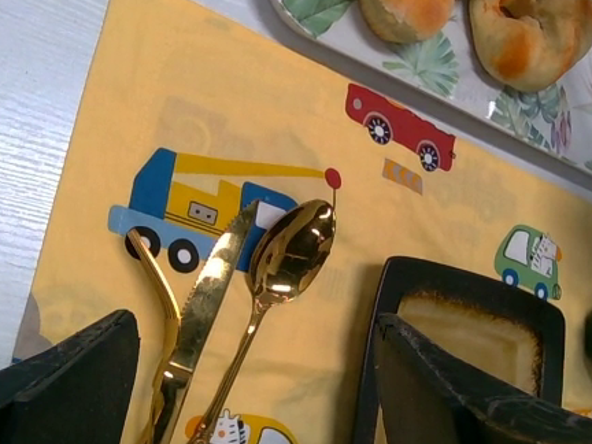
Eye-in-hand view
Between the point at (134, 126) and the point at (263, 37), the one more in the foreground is the point at (134, 126).
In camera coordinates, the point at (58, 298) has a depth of 25cm.
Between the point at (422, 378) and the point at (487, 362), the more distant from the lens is the point at (487, 362).
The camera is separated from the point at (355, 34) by 37cm.
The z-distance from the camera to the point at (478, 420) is 7cm.
